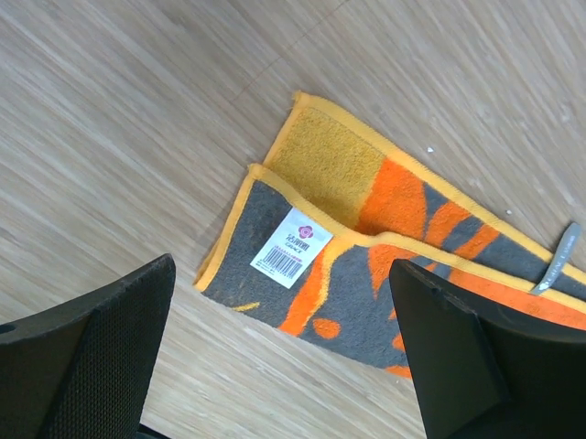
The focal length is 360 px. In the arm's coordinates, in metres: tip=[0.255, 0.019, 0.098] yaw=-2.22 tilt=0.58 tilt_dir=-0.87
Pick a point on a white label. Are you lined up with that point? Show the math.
White label: at (299, 238)
Going straight down, the gripper lands at: (269, 212)
Error right in the picture ≈ 0.017 m
Error up in the picture ≈ -0.015 m
Picture right, in the arm's axes = (cos(yaw), sin(yaw)) = (cos(-2.22), sin(-2.22)) = (-0.605, -0.797)
Picture up, in the arm's axes = (-sin(yaw), cos(yaw)) = (0.797, -0.605)
Move = error right * picture right + error up * picture up = 0.017 * (-0.605, -0.797) + (-0.015) * (0.797, -0.605) = (-0.022, -0.004) m
New position = tip + move = (0.255, 0.019) + (-0.022, -0.004) = (0.233, 0.015) m
Length of the move = sqrt((-0.022)^2 + (-0.004)^2) = 0.022 m
Lined up (within 0.02 m)? 0.022 >= 0.02, so no
